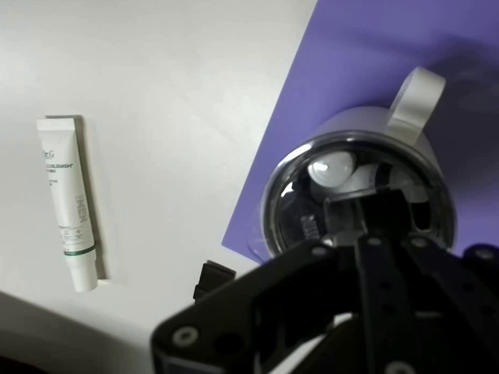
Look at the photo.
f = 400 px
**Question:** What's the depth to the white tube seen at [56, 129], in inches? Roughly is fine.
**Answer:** about 12 inches

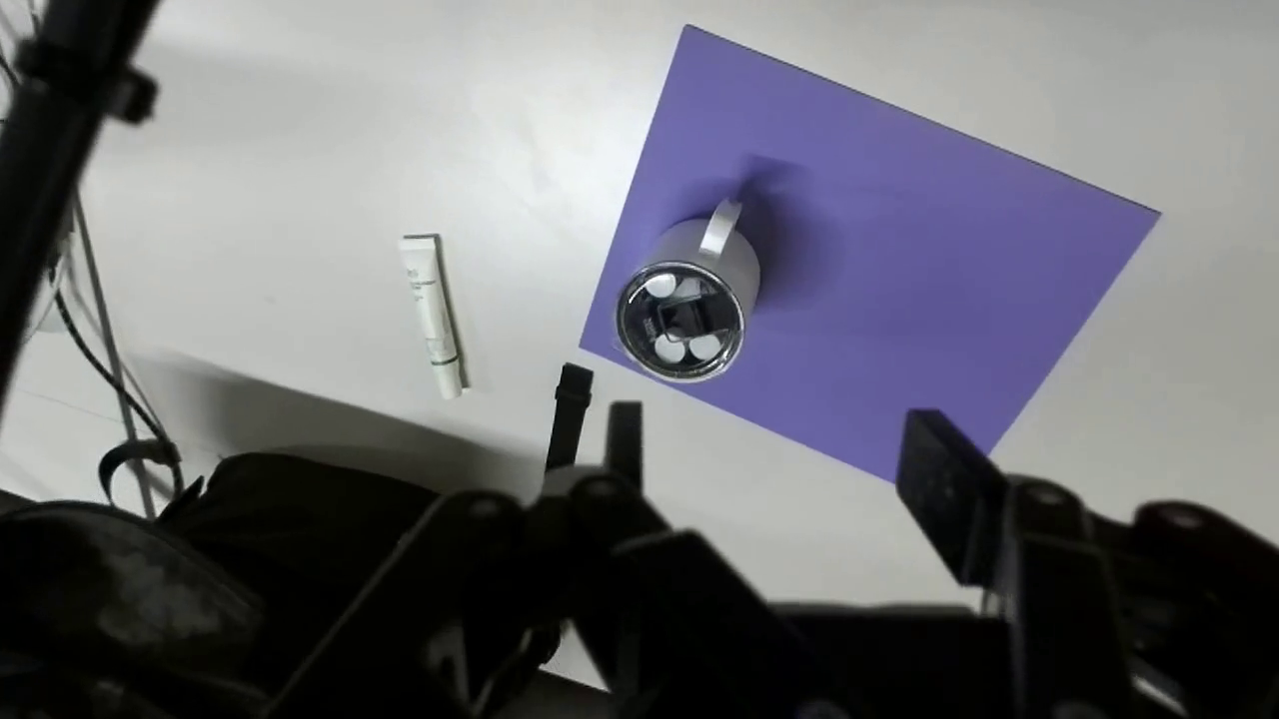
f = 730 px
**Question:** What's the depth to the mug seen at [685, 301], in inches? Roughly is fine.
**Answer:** about 18 inches

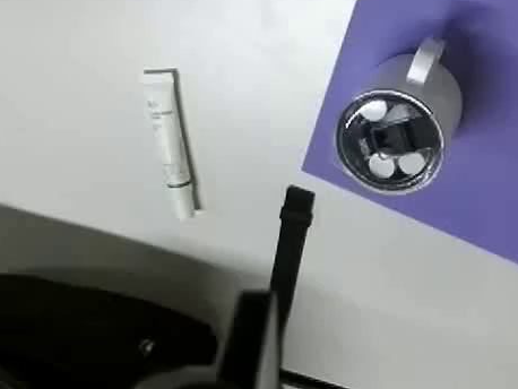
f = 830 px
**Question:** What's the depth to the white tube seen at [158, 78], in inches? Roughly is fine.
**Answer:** about 30 inches

